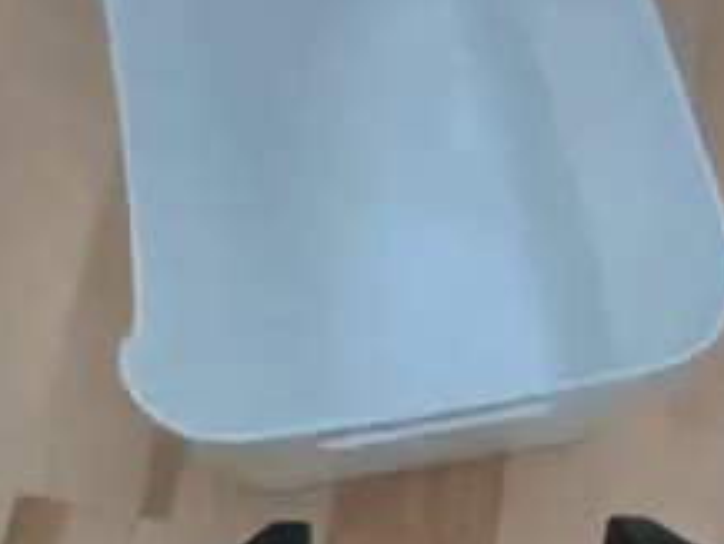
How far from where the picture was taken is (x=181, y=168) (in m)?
0.345

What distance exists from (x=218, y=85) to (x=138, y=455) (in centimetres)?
12.6

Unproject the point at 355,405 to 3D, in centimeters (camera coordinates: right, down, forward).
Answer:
(-0.2, 3.9, 31.2)

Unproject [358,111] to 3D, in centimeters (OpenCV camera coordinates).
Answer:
(-0.1, -5.1, 35.5)

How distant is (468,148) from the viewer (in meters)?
0.349

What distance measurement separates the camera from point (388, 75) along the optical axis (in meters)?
0.360

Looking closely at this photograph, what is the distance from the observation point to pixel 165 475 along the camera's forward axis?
303 mm

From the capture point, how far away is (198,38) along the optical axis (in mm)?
366

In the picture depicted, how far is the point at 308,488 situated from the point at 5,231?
12.5 cm

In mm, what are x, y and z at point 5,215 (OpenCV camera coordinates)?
(-112, -17, 338)

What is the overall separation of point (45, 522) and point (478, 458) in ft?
0.408

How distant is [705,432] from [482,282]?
7.9cm

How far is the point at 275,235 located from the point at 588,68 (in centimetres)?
11.6

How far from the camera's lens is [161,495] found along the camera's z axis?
0.301 meters

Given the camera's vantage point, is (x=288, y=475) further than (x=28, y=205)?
No

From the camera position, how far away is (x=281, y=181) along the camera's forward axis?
34.3 centimetres

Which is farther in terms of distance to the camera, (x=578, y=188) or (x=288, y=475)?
(x=578, y=188)

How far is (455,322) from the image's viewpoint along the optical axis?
324mm

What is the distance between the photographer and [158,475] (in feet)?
0.994

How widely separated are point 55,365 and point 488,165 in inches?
5.81
